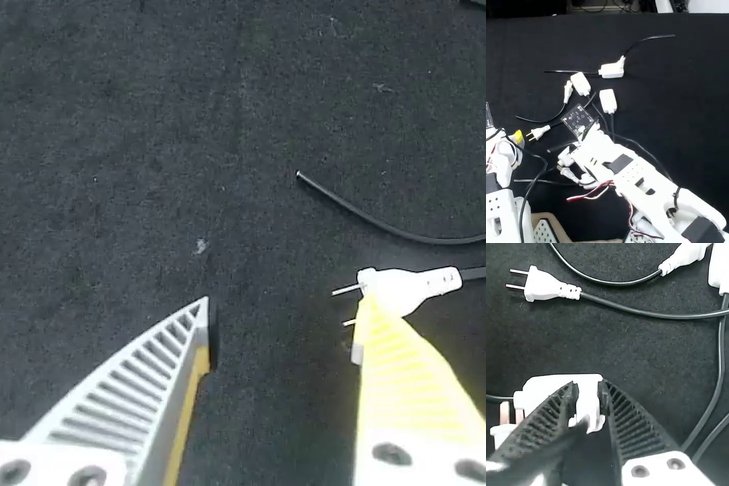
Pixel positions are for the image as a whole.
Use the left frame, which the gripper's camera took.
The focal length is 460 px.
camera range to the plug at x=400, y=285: 0.179 meters
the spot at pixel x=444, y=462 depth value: 0.073 meters
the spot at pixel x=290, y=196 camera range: 0.200 meters
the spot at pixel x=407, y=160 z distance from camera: 0.206 meters
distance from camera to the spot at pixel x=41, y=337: 0.183 meters
